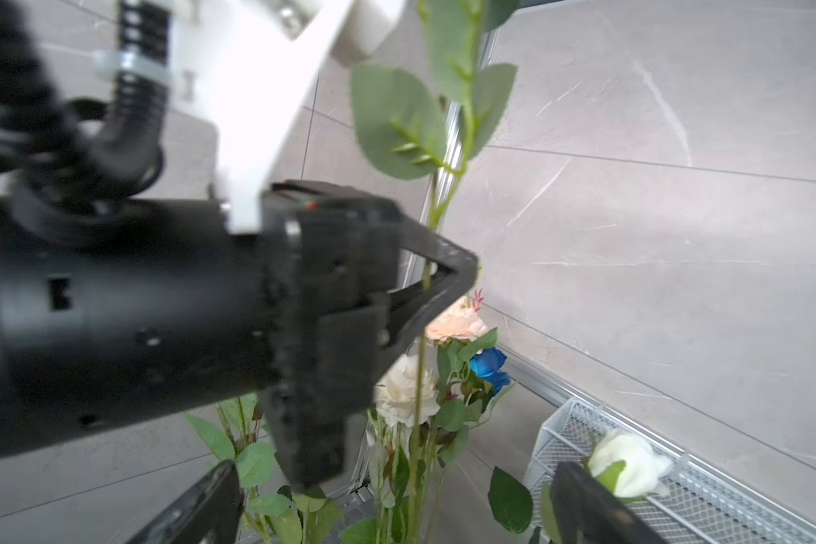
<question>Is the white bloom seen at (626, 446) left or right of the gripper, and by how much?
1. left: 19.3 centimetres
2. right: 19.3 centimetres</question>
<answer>2.</answer>
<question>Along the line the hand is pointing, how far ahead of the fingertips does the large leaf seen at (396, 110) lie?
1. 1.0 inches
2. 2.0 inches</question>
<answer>2.</answer>
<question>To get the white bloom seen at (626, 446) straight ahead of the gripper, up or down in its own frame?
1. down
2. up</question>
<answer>1.</answer>
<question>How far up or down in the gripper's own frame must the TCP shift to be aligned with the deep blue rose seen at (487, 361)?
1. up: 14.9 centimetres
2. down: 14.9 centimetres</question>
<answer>2.</answer>
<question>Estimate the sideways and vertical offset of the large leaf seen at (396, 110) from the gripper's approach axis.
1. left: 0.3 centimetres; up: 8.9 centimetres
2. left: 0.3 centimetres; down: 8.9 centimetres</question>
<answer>1.</answer>
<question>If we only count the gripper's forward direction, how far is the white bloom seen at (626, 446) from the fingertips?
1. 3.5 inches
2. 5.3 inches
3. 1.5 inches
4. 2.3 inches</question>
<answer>2.</answer>
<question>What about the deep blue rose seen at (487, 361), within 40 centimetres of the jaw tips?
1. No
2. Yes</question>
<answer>2.</answer>
